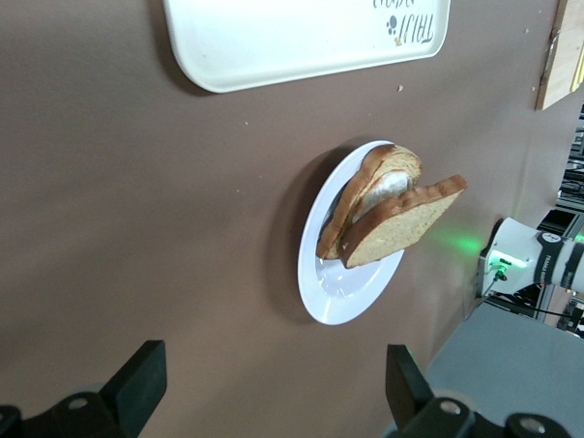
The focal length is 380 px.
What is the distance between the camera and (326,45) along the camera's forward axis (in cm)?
34.7

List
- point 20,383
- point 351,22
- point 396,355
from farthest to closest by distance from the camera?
1. point 351,22
2. point 20,383
3. point 396,355

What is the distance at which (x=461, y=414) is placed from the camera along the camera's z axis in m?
0.10

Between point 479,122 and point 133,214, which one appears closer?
point 133,214

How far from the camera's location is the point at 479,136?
68.0 cm

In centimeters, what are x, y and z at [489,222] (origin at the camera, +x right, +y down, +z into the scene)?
(47.0, 0.9, 87.5)

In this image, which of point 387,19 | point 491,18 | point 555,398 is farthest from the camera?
point 555,398

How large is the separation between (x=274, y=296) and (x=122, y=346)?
0.16 metres

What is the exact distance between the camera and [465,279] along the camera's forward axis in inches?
34.26

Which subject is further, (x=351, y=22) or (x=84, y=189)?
(x=351, y=22)

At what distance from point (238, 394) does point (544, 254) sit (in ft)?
2.61

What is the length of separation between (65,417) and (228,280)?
24.5 cm

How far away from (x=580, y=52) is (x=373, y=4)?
0.93m

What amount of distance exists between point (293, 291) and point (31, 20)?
0.32m

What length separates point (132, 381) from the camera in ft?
0.41

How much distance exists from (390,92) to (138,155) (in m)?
0.31

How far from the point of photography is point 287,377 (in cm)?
46.0

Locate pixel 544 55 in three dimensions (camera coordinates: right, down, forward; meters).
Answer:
(0.566, -0.366, 0.822)

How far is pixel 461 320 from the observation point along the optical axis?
943 millimetres

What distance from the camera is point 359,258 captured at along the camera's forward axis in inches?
15.95

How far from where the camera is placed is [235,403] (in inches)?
15.85

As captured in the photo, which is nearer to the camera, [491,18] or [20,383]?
[20,383]

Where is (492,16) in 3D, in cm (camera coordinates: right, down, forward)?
(31.7, -32.0, 58.3)
